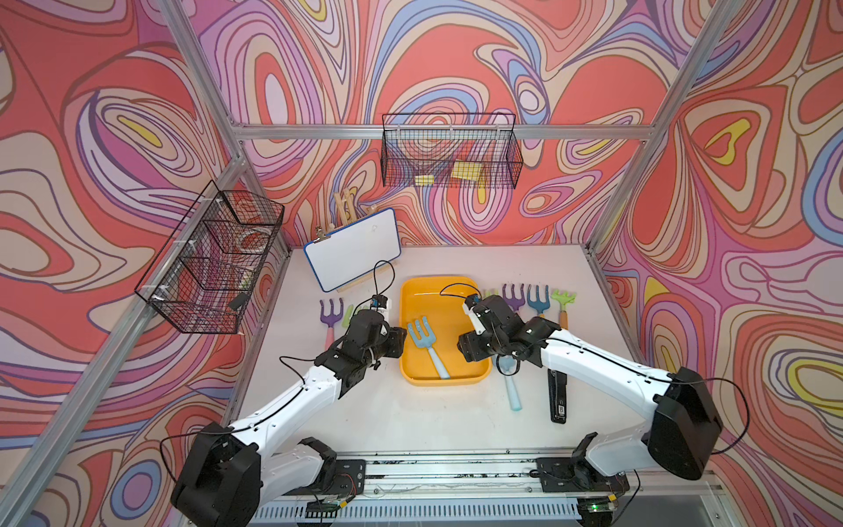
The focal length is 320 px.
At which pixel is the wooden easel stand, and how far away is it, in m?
(344, 211), 0.928 m
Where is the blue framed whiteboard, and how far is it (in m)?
(332, 258), 0.928 m
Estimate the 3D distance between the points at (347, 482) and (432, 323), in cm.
46.5
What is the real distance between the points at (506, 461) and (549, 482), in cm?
10.0
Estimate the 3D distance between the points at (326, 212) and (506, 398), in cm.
84.5
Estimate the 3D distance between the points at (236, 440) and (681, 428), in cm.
57.8
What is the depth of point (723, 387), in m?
0.724
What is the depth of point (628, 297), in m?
1.052
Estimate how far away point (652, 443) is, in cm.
45.5
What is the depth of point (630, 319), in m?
1.061
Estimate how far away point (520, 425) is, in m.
0.834
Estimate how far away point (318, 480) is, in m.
0.647
